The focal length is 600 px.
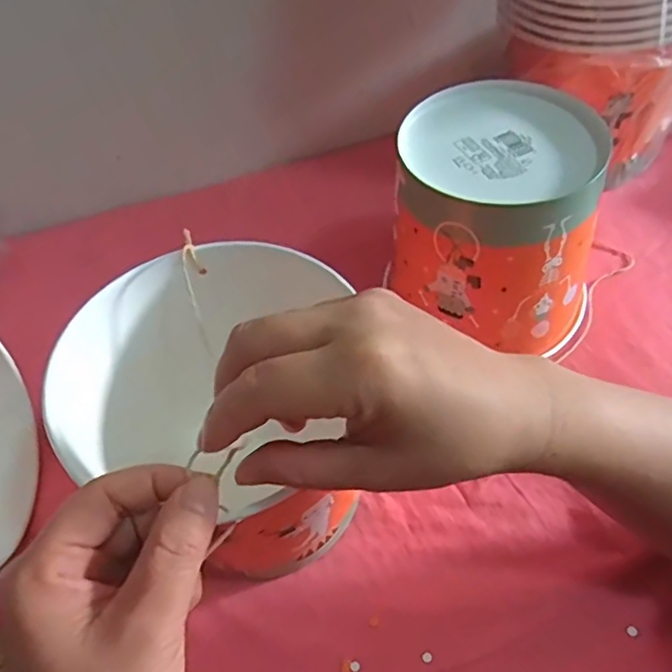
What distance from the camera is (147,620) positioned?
0.608 feet

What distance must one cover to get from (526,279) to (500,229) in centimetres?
3.9

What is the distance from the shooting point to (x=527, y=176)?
0.372 meters

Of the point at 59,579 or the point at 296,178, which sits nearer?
the point at 59,579

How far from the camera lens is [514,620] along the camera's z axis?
0.324 m

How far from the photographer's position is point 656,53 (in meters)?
0.423

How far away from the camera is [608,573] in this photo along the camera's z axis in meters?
0.337

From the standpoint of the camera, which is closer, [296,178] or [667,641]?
[667,641]

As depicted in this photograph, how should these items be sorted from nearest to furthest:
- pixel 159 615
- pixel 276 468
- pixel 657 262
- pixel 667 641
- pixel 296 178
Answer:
1. pixel 159 615
2. pixel 276 468
3. pixel 667 641
4. pixel 657 262
5. pixel 296 178

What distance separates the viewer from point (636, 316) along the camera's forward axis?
44.8cm

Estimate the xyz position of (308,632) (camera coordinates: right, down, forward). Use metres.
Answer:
(-0.016, 0.171, 0.332)

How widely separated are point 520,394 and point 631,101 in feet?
1.179

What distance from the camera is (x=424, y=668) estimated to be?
315mm

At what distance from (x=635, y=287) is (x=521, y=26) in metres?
0.215

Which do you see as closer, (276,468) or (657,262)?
(276,468)

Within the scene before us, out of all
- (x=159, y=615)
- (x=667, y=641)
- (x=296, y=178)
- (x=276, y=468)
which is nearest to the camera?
(x=159, y=615)

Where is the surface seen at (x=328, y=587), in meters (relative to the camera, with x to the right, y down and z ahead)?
(-0.004, 0.151, 0.348)

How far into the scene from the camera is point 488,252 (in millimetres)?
366

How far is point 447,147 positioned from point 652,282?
209 millimetres

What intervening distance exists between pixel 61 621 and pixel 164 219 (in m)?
0.512

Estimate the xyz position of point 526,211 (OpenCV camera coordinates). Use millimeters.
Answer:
(110, -71, 350)

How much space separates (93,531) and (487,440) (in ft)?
0.463

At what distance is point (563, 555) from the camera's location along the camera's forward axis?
1.137 feet
